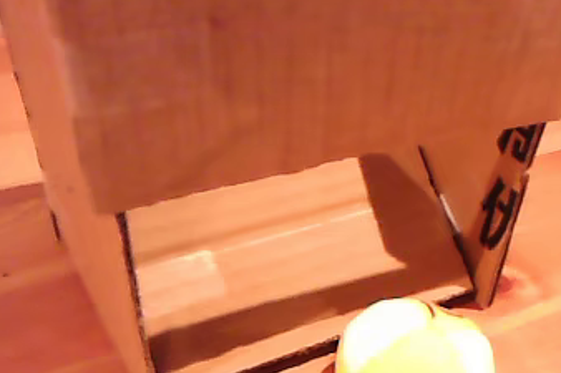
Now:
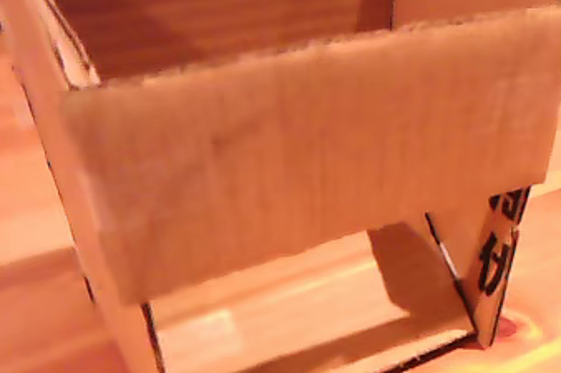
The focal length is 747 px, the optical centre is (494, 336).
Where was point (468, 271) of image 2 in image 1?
[470, 223]
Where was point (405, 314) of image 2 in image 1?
[401, 265]
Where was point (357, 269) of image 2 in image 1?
[352, 215]
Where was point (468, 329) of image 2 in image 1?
[467, 286]
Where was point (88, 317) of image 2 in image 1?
[51, 246]
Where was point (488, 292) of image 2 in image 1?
[491, 246]
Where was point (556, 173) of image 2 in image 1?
[558, 132]
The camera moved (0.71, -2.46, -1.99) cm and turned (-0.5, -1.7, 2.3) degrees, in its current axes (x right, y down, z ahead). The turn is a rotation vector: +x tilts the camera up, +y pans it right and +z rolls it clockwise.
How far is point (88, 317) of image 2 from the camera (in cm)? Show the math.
Match in image 1: (51, 246)
Lens distortion: small
Without the rotation = (51, 246) rotated by (0.5, 1.7, -2.3) degrees = (77, 258)
Parallax in y = 258 − 317 = -59 px
Pixels from centre = 258 − 336 = -78 px
Depth = (focal length × move down − pixels from centre × move ahead) / parallax = (747 × (-2.46) − (-78) × (-1.99)) / (-59) = (-1837.62 − 155.22) / (-59) = -1992.84 / (-59) = 33.8 cm
